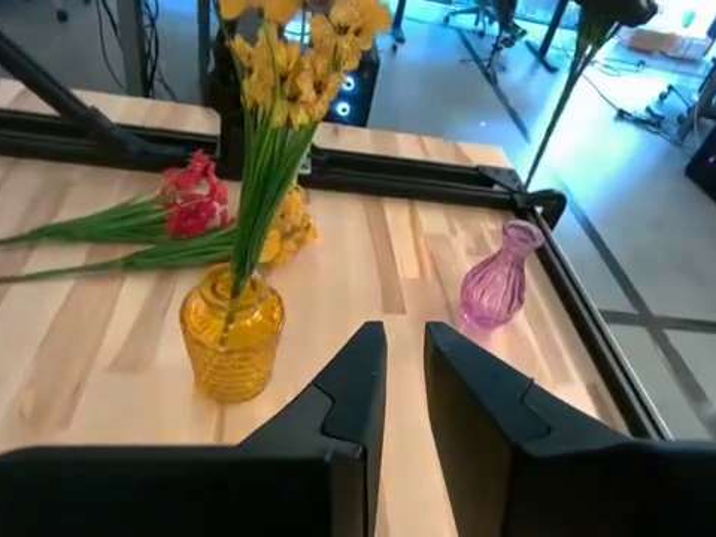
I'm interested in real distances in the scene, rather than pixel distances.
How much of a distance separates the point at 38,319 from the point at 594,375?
497 millimetres

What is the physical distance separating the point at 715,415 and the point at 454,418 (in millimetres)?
1930

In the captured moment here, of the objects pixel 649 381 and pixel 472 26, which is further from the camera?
pixel 472 26

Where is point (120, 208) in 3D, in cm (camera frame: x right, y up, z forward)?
(-24.0, 6.1, 49.1)

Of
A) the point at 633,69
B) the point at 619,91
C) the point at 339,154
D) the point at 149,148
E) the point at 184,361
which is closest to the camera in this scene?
the point at 184,361

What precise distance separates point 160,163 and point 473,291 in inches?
15.23

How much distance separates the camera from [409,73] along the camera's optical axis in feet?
10.96

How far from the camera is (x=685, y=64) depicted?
4.34m

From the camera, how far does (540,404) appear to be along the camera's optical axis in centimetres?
6.8

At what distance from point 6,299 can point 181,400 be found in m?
0.18

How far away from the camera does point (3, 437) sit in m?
0.33

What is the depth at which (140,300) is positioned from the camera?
0.43 metres

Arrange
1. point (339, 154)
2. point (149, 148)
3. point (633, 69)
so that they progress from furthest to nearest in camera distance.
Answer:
point (633, 69), point (339, 154), point (149, 148)

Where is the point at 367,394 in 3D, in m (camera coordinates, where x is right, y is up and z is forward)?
(0.001, -0.018, 0.071)

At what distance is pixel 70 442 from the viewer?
33.1 centimetres

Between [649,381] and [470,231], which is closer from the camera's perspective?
[470,231]

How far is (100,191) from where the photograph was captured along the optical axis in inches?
20.85

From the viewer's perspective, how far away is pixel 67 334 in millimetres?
392

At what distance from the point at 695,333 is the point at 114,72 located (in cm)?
291.4

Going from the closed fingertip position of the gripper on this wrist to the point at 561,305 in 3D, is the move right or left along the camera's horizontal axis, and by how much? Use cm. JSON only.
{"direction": "right", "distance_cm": 21.3}

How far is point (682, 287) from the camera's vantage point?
2.05 meters

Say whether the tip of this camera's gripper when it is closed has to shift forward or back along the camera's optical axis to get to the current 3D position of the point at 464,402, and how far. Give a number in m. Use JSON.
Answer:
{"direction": "back", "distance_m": 0.030}

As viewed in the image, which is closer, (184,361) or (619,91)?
(184,361)

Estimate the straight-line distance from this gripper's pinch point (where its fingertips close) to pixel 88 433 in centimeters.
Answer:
31.9

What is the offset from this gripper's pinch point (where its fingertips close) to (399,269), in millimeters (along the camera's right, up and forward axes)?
(32, 17, 417)

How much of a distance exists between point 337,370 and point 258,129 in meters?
0.23

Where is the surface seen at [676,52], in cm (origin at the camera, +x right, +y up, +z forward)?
(291.5, 197.1, 428.8)
